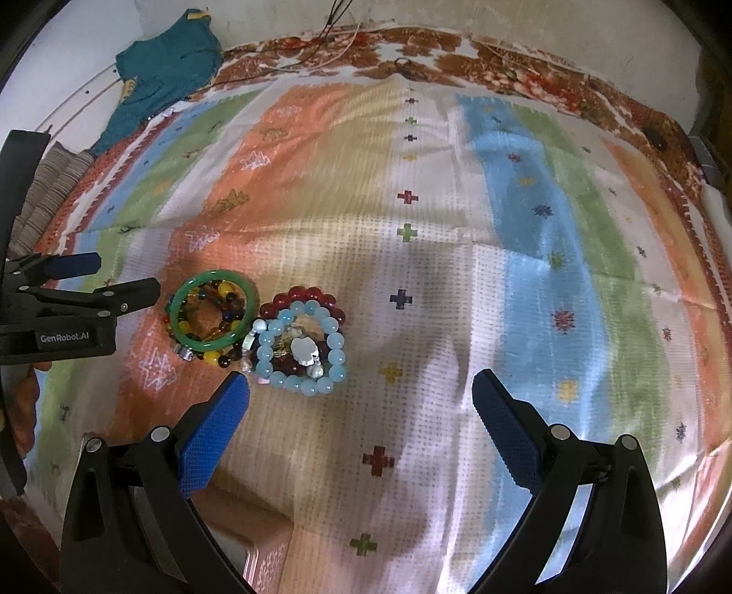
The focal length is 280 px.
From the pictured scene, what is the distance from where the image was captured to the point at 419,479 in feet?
0.472

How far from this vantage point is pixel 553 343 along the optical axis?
0.606 feet

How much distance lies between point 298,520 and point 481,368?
16.3cm

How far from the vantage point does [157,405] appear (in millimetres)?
173

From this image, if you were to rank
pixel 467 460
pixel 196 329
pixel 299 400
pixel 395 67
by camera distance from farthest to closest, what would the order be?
pixel 395 67 → pixel 196 329 → pixel 299 400 → pixel 467 460

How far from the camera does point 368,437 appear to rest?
0.162 meters

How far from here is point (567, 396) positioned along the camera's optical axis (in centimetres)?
16.6

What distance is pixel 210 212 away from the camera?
26.9 centimetres

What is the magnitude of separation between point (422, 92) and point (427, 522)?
1.840 ft

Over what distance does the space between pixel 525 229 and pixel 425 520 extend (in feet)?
0.832

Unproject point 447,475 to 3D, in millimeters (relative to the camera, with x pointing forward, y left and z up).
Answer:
(146, -51, -111)

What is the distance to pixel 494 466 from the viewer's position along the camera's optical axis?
149mm

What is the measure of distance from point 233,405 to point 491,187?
298mm

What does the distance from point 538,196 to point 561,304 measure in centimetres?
13.5

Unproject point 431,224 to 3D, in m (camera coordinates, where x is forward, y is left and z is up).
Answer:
(0.226, -0.055, 0.063)

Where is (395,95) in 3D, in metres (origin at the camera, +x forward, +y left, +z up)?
(0.365, -0.048, 0.329)

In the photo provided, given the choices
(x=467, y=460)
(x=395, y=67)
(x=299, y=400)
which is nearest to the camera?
(x=467, y=460)

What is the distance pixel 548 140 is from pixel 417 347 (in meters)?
0.412

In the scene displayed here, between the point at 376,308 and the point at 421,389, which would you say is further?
the point at 376,308

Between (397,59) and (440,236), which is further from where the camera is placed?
(397,59)

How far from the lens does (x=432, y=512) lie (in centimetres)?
13.0

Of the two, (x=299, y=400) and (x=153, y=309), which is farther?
(x=153, y=309)

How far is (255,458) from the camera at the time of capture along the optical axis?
0.523 feet
